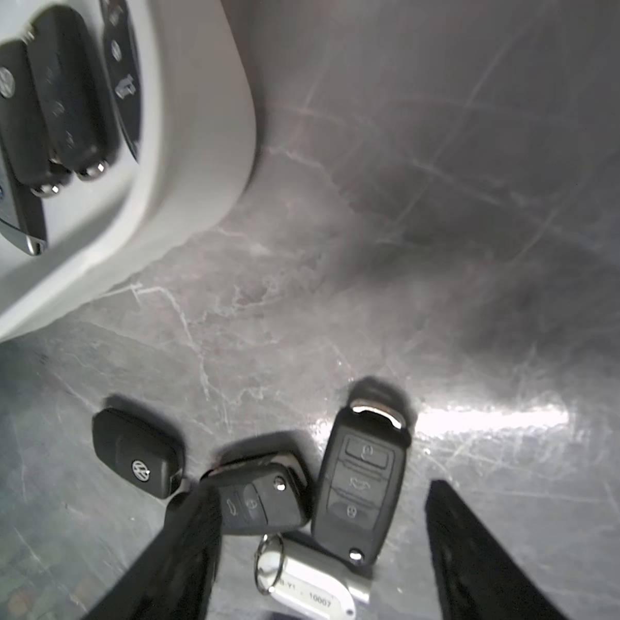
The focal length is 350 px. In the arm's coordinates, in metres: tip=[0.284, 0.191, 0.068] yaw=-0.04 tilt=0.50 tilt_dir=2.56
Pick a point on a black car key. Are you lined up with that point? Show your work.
Black car key: pixel (360, 479)
Where the gripper would land: (369, 408)
Offset right in the image: about -0.001 m
Offset up in the image: about -0.027 m
Image right, in the arm's axes = (cos(yaw), sin(yaw)) = (cos(-0.04), sin(-0.04)) = (0.999, -0.040)
Image up, in the arm's axes = (-sin(yaw), cos(yaw)) = (0.040, 0.999)
Move = offset right * image right + offset up * image up = -0.001 * (0.999, -0.040) + (-0.027) * (0.040, 0.999) = (-0.002, -0.027) m
New position = tip + move = (0.284, 0.191) + (-0.002, -0.027) = (0.282, 0.164) m
Distance to move = sqrt((-0.002)^2 + (-0.027)^2) = 0.027 m
Lined up (within 0.02 m)? 0.027 >= 0.02, so no
